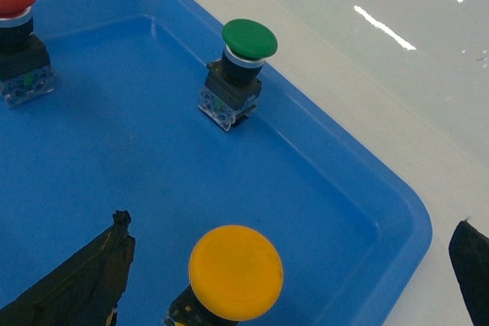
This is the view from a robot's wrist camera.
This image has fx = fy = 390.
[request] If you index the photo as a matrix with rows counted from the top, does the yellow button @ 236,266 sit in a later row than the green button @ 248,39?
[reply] Yes
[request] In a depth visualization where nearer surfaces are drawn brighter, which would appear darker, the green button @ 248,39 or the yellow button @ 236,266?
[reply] The green button
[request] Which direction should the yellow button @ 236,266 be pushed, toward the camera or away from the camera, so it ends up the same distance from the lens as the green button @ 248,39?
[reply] Away from the camera
